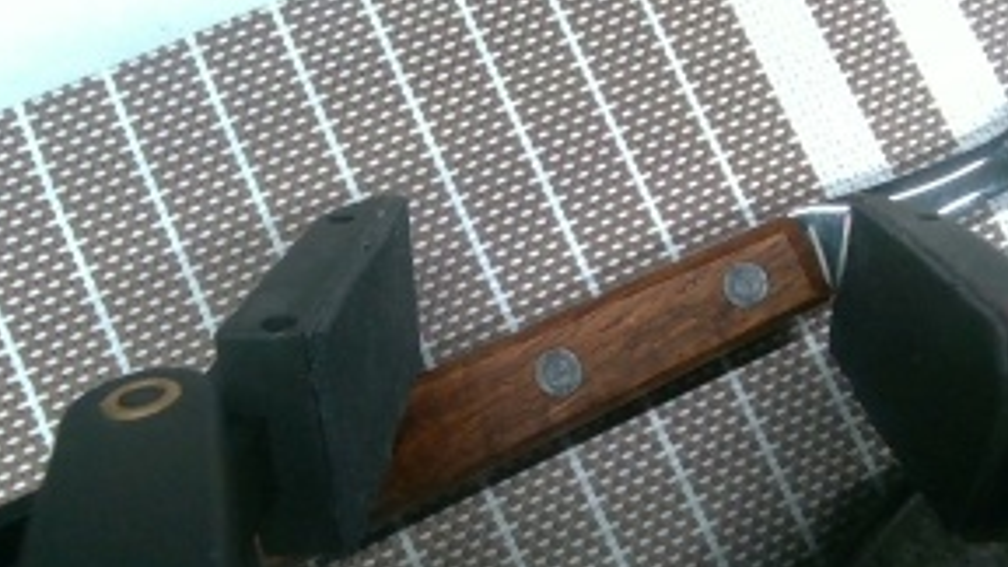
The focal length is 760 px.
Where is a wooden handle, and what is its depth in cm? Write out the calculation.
Pixel: (663, 327)
Endpoints: (559, 316), (608, 410)
Span in pixels = √((608 − 559)² + (410 − 316)²) = 106 px
Real span ≈ 1.8 cm
Depth = focal length × real span / span in pixels = 760 × 1.8 / 106 = 12.9 cm
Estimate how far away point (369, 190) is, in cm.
14.2
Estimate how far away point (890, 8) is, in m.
0.150
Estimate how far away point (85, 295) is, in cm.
13.7
